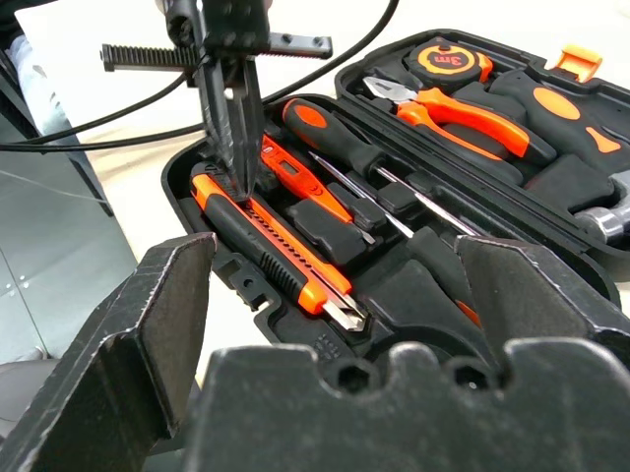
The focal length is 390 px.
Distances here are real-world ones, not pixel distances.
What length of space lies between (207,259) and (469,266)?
0.066m

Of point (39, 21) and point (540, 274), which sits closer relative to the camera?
point (540, 274)

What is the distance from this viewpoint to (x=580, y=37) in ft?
1.159

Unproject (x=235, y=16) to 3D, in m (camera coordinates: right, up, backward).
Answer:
(-0.039, 0.111, -0.199)

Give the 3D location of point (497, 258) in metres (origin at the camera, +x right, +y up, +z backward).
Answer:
(0.039, -0.006, -0.082)

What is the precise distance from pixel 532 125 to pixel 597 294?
230mm

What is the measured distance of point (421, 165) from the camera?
0.240 metres

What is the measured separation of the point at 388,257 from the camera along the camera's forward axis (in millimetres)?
216

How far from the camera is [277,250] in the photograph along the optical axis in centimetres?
20.5

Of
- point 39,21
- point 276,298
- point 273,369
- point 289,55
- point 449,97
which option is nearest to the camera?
point 273,369

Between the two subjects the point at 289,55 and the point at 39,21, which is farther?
the point at 39,21

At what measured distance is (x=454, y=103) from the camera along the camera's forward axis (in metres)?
0.268

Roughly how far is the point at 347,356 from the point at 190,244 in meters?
0.112

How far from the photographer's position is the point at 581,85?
26.8cm

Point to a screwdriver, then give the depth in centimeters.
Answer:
[344, 147], 25.1 centimeters

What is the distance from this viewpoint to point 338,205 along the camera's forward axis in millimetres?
232

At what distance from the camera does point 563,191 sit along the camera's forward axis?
0.714 feet

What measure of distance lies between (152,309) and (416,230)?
18.1 cm
